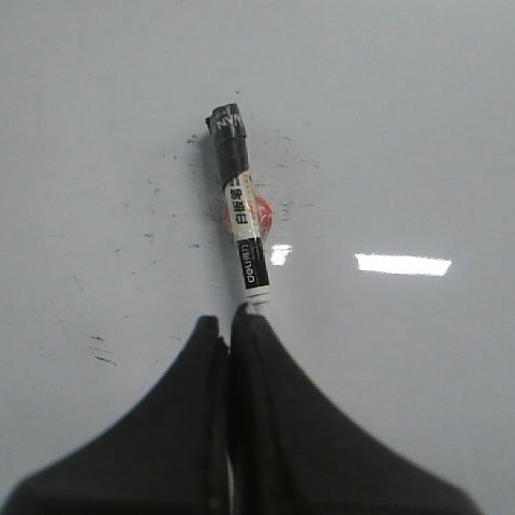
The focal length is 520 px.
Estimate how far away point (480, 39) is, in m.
0.338
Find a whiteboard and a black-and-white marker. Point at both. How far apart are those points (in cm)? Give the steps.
Whiteboard: at (449, 128), depth ≈ 33.4 cm
Black-and-white marker: at (245, 230), depth ≈ 29.7 cm
Offset across the image ≈ 14.4 cm
Depth offset = 33.4 - 29.7 = 3.7 cm
Total distance = √(offset across the image² + depth offset²) = √(14.4² + 3.7²) = 14.9 cm
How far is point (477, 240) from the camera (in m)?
0.327
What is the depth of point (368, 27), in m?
0.338
